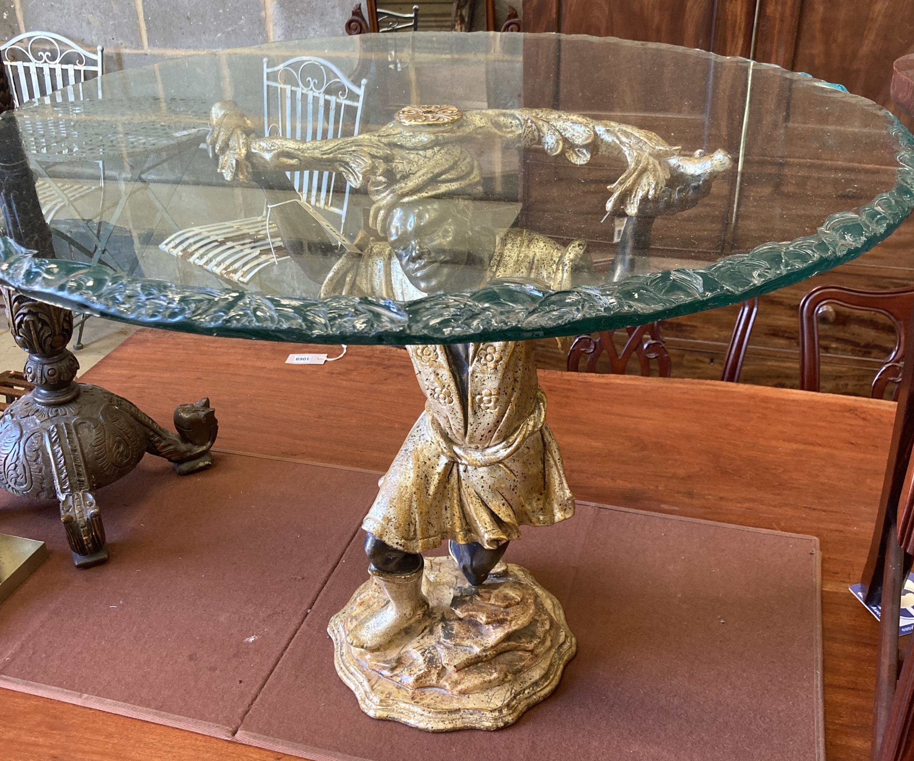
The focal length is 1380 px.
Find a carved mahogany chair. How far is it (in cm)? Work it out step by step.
Location: (658, 348)
Opposite edges: (568, 357), (748, 340)
Span in pixels = sqrt((748 - 568)**2 + (357 - 340)**2) = 181 px
Real span ~ 43.0 cm
Distance from the camera = focal length * real span / span in pixels = 1380 * 43.0 / 181 = 327.8 cm
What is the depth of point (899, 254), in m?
3.934
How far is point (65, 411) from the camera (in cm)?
266.3
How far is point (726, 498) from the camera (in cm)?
271.5
